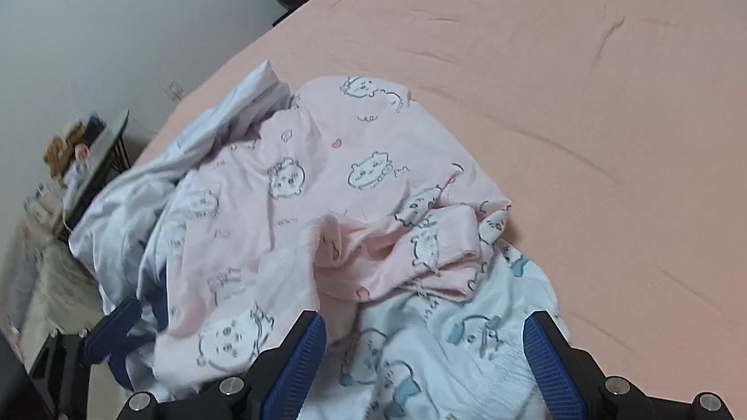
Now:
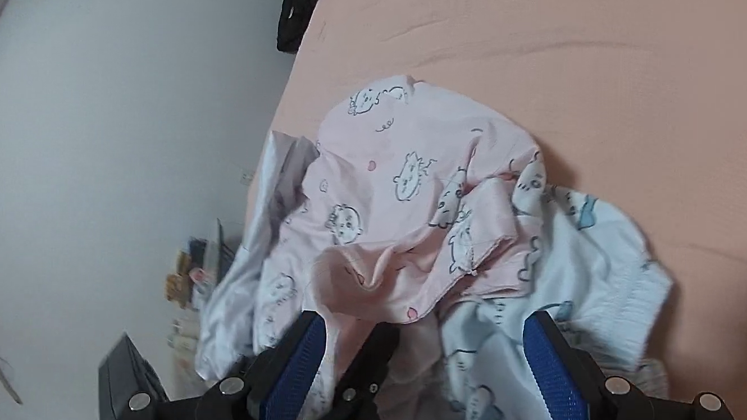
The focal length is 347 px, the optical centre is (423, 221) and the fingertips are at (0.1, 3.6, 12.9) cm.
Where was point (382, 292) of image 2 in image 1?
[341, 267]
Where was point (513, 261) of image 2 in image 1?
[464, 272]
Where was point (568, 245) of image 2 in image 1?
[507, 279]
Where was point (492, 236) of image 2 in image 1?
[460, 247]
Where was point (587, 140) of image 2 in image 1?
[536, 217]
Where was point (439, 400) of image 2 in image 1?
[331, 370]
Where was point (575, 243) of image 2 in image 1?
[511, 281]
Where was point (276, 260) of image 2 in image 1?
[206, 176]
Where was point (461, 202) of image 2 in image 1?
[429, 213]
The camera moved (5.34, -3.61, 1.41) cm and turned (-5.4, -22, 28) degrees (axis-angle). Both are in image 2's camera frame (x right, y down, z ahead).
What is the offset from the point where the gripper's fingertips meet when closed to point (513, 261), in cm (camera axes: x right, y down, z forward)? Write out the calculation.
In image 1: (464, 272)
Lens distortion: small
Without the rotation = (464, 272) rotated by (5.4, 22, -28) degrees = (621, 181)
Shift in x = 621 - 513 = 108 px
Pixels from centre = 621 - 423 = 198 px
Depth = (focal length · move right - pixels from centre · move ahead) / shift = (347 · 5.34 - 198 · 1.41) / 108 = (1852.98 - 279.18) / 108 = 1573.8 / 108 = 14.6 cm
Right of the camera = (x - centre x) · depth / focal length = (513 - 423) · 14.6 / 347 = 3.8 cm
Down from the camera = (y - centre y) · depth / focal length = (261 - 221) · 14.6 / 347 = 1.7 cm
Offset = (right, down, depth) - fingertips = (3.8, 1.7, 14.6) - (0.1, 3.6, 12.9) = (3.7, -1.9, 1.7) cm
Between the fingers? no
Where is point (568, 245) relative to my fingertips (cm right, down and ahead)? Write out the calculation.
In image 1: (507, 279)
Lens distortion: small
Without the rotation = (507, 279) rotated by (5.4, 22, -28) degrees = (679, 163)
Shift in x = 679 - 568 = 111 px
Pixels from centre = 679 - 423 = 256 px
Depth = (focal length · move right - pixels from centre · move ahead) / shift = (347 · 5.34 - 256 · 1.41) / 111 = (1852.98 - 360.96) / 111 = 1492.02 / 111 = 13.4 cm
Right of the camera ≈ 6.0 cm
Down from the camera ≈ 1.0 cm
Offset = (right, down, depth) - fingertips = (6.0, 1.0, 13.4) - (0.1, 3.6, 12.9) = (5.9, -2.6, 0.5) cm
Between the fingers? no
